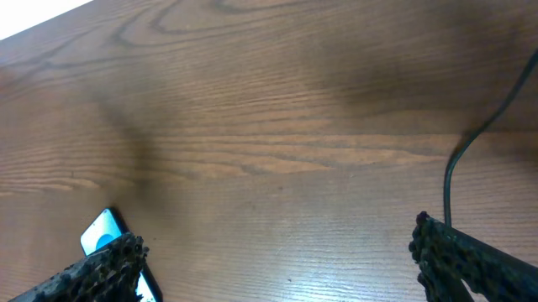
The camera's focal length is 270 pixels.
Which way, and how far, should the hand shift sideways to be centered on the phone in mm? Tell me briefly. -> 221 mm left, approximately.
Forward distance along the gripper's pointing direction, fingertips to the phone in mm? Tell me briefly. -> About 221 mm, forward only.
